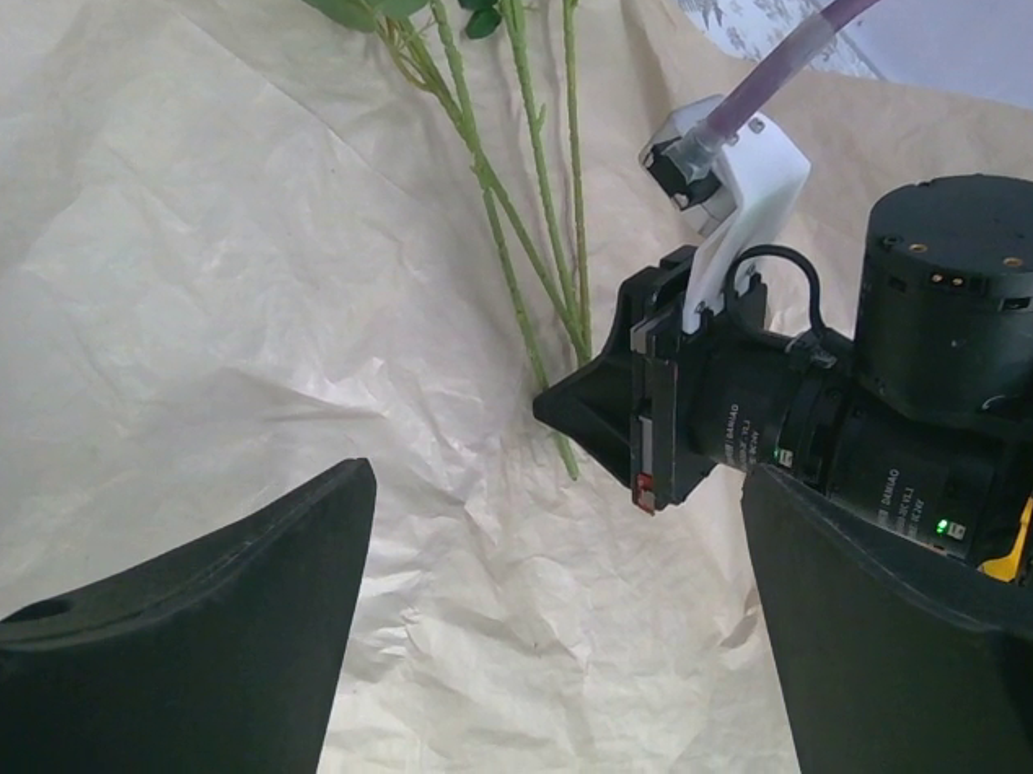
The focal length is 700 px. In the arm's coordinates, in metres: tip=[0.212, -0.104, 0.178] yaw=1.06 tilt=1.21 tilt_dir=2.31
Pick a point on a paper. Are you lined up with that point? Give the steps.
Paper: pixel (196, 310)
Going straight down, the gripper lands at: (296, 508)
Gap right in the image ≈ -0.045 m
Gap up in the image ≈ 0.074 m
Image right, in the arm's axes = (cos(yaw), sin(yaw)) = (cos(1.06), sin(1.06)) = (0.489, 0.872)
Image up, in the arm's axes = (-sin(yaw), cos(yaw)) = (-0.872, 0.489)
Move = gap right * image right + gap up * image up = -0.045 * (0.489, 0.872) + 0.074 * (-0.872, 0.489) = (-0.087, -0.003) m
Goal = tip + move = (0.212, -0.104) + (-0.087, -0.003) = (0.125, -0.107) m
Distance to move = sqrt((-0.087)^2 + (-0.003)^2) = 0.087 m
Lined up (within 0.02 m)? 0.087 >= 0.02, so no
